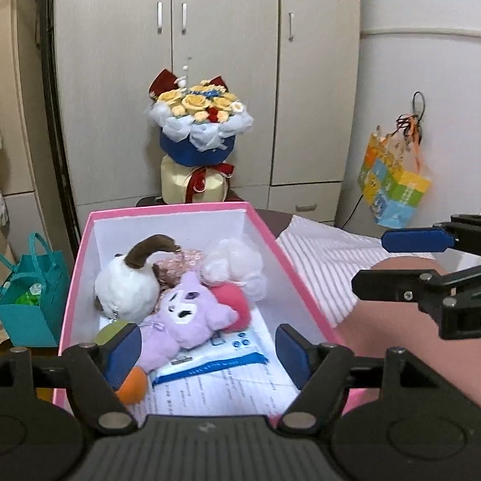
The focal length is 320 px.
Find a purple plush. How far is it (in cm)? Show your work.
Pixel: (189, 314)
Opposite edges: (140, 368), (212, 294)
Apparent size = sqrt((212 - 140)^2 + (368 - 294)^2) = 103 px
True size: about 10.1 cm
Distance from the camera = focal length * true size / apparent size = 320 * 10.1 / 103 = 31.4 cm
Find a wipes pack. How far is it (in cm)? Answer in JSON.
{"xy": [210, 367], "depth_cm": 30.7}
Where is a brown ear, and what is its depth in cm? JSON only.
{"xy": [145, 252], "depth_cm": 29.9}
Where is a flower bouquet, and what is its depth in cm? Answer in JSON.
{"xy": [199, 136], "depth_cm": 69.2}
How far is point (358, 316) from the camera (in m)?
0.38
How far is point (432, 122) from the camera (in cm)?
67.7
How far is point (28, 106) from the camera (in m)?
0.89
